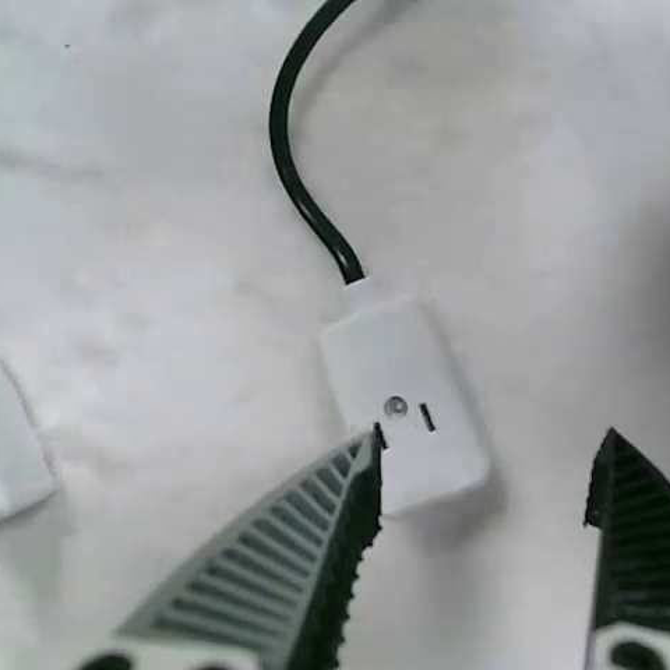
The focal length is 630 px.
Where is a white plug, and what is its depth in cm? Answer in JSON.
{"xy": [387, 362], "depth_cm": 15.3}
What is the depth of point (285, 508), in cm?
10.2
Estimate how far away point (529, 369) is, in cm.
16.1
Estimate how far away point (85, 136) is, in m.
0.18
